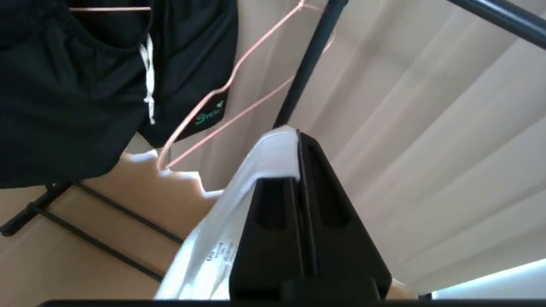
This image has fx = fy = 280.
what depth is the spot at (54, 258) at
Approximately 1.051 m.
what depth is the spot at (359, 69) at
Approximately 0.769 m.
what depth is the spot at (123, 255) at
Approximately 1.127 m.
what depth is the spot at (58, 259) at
Approximately 1.053 m.
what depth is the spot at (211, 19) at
Approximately 0.526 m.
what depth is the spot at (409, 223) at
Approximately 1.102 m.
